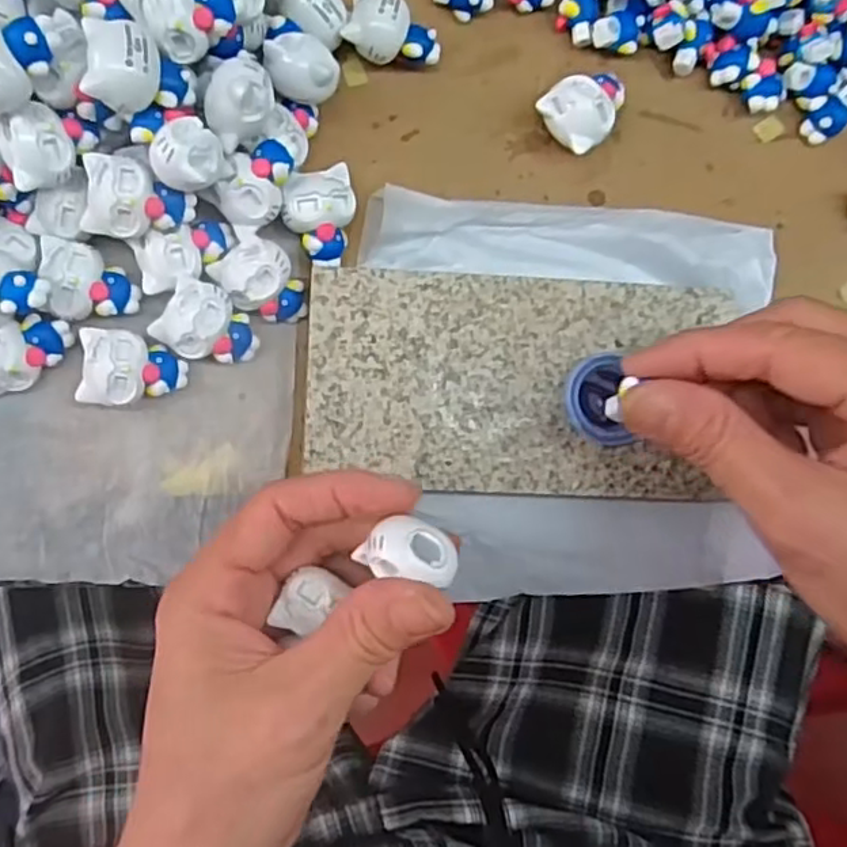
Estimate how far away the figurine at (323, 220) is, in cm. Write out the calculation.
Edge pixels: (337, 163), (337, 266)
Physical size ≈ 3.6 cm
Size in pixels = 266 - 163 = 103 px
Focal length ≈ 780 px
Depth = focal length · physical size / size in pixels = 780 · 3.6 / 103 = 27.3 cm
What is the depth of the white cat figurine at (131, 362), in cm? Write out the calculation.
Edge pixels: (81, 368), (188, 368)
Physical size ≈ 3.6 cm
Size in pixels = 188 - 81 = 107 px
Depth = focal length · physical size / size in pixels = 780 · 3.6 / 107 = 26.2 cm
